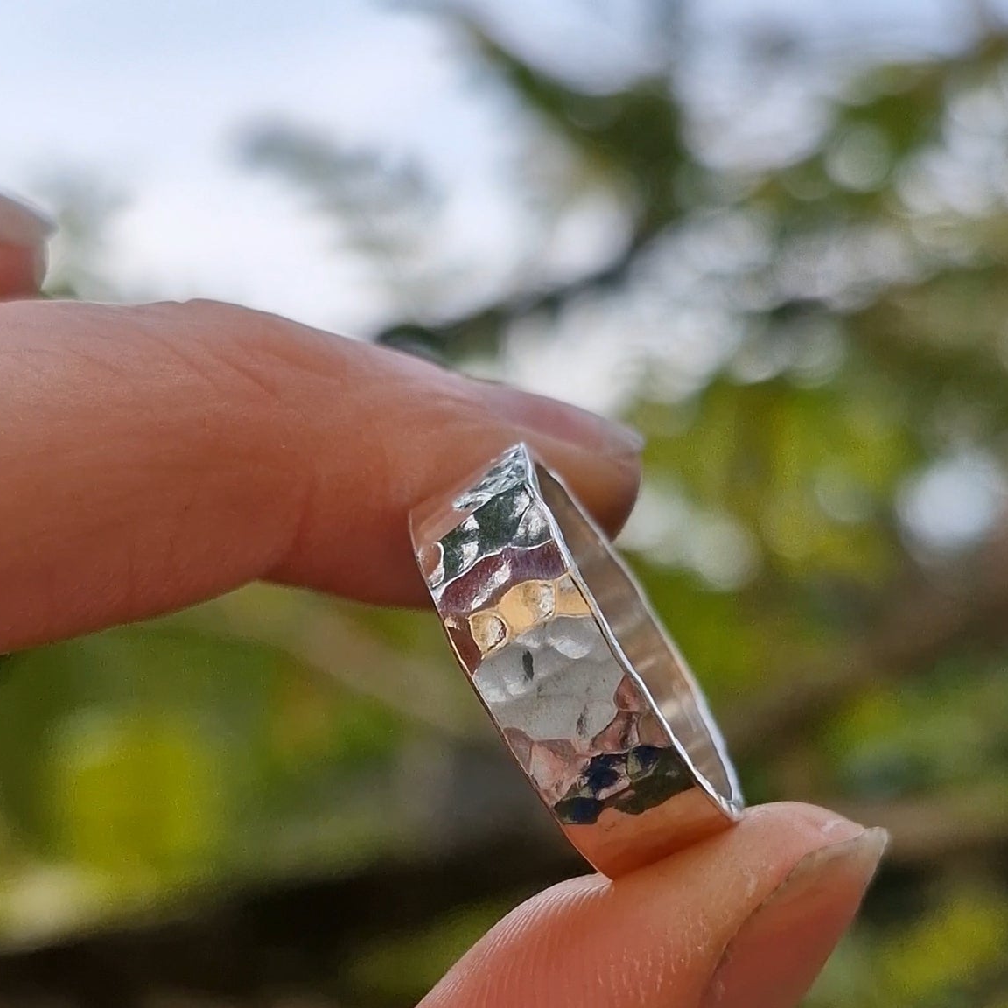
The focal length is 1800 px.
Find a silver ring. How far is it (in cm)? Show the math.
Position in the image: (573, 664)
Opposite edges: (467, 482), (680, 846)
Size in pixels = sqrt((680 - 467)^2 + (846 - 482)^2) = 422 px
True size ≈ 2.0 cm
Depth = focal length * true size / size in pixels = 1800 * 2.0 / 422 = 8.5 cm
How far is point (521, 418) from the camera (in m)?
0.10
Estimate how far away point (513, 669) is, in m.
0.09
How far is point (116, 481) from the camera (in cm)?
9.2
